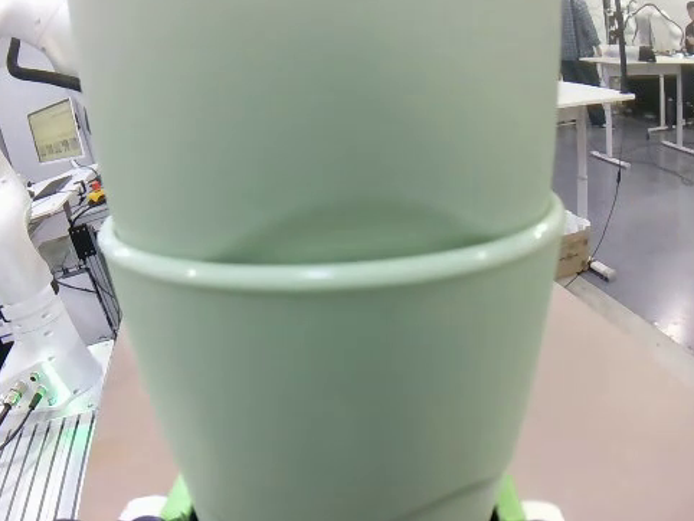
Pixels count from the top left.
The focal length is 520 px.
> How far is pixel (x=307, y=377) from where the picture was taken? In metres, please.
The distance between the lens and pixel (x=307, y=377) is 0.06 metres.
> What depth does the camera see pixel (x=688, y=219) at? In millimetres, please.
Pixel (x=688, y=219) appears at a camera distance of 2809 millimetres.
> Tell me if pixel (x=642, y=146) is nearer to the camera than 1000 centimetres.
Yes.
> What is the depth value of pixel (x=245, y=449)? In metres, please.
In camera coordinates, pixel (x=245, y=449) has a depth of 0.07 metres.
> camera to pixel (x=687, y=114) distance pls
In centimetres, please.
From where the picture was taken, pixel (x=687, y=114) is about 442 centimetres away.
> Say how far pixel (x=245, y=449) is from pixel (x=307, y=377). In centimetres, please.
Straight-line distance, pixel (x=245, y=449) to pixel (x=307, y=377): 2 centimetres.
